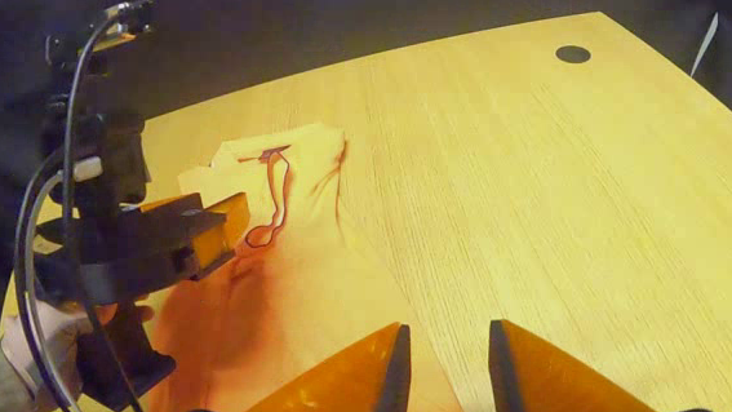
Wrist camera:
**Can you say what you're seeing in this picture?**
I see a folded piece of fabric that looks like a garment lying on a light wood-grain table, with a dark gripper with orange fingers over it on the left and my own orange fingertips at the bottom.

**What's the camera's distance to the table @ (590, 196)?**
35.3 cm

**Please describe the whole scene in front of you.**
A light wood-grain table fills most of the view, with a dark round spot near its far corner and a dark background beyond it. A yellowish-orange piece of cloth with a dark-edged opening, which looks like a garment, lies on the left part of the table. A black device with cables and orange jaws reaches in from the left, with a hand beside it, and two orange gripper fingers show along the bottom edge.

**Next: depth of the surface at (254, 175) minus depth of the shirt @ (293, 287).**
12.9 cm

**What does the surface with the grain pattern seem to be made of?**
It seems to be made of light-coloured wood or a wood-look laminate.

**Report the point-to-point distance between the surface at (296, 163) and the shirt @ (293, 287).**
18.4 cm

